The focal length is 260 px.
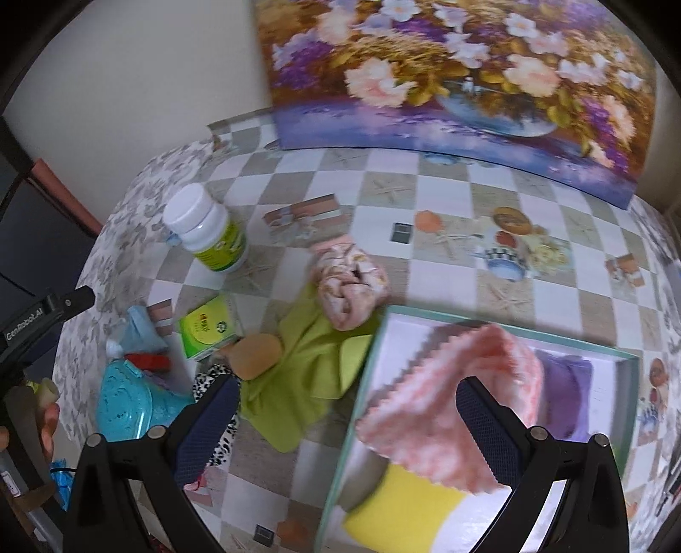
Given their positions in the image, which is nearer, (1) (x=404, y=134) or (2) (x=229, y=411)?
(2) (x=229, y=411)

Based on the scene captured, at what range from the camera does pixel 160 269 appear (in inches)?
12.06

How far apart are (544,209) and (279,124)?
0.39m

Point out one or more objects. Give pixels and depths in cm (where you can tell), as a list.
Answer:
- pink zigzag cloth (451,404)
- yellow sponge (404,514): 13.6 cm
- flower painting (459,68)
- tan puff (255,349): 21.4 cm
- pink bundled cloth (347,285): 20.6 cm
- purple pack (564,391)

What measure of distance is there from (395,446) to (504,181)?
12.78 inches

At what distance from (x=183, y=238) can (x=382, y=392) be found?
0.752 feet

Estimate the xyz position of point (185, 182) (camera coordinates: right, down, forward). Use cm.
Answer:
(-29.5, -21.6, 38.2)

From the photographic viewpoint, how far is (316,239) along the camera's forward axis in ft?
0.91

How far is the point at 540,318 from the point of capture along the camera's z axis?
0.664 ft

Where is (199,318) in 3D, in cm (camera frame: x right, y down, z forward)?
(-14.7, 1.9, 23.5)

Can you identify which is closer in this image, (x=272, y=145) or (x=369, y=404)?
(x=369, y=404)

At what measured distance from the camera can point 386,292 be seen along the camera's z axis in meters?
0.23

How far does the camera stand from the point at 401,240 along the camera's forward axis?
0.26 m

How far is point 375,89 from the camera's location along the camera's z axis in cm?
25.1

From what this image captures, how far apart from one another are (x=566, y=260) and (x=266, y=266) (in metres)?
0.34

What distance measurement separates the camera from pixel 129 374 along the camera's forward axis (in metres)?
0.16

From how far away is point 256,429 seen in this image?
8.17 inches

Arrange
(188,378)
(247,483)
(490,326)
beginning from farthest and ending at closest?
(188,378), (247,483), (490,326)
